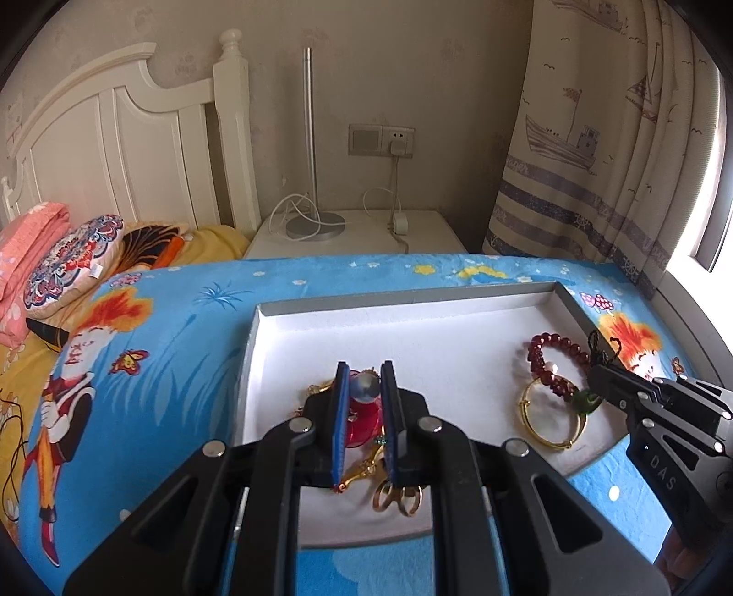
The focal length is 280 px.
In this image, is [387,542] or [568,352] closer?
[387,542]

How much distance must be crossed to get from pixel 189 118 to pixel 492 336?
2.668 feet

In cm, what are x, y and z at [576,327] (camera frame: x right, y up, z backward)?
(20.5, -2.4, -21.7)

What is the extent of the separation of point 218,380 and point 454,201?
0.794m

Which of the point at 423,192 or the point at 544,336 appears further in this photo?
the point at 423,192

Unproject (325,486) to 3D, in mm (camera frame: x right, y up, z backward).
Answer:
(-10, -47, -60)

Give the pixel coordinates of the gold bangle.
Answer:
(557, 440)

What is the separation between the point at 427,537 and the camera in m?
0.112

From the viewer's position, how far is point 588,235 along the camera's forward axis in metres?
0.430

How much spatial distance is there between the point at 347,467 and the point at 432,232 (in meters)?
0.625

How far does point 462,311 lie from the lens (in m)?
0.240

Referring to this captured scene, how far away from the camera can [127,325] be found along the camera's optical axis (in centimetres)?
21.3

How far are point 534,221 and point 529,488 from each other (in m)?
0.570

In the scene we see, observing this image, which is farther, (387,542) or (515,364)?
(515,364)

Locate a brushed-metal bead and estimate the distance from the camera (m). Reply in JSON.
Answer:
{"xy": [365, 388], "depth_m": 0.111}

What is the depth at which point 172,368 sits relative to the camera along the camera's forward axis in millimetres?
187

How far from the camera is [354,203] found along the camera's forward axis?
0.773m

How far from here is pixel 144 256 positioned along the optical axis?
51.8 centimetres

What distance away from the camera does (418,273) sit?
28.8 cm
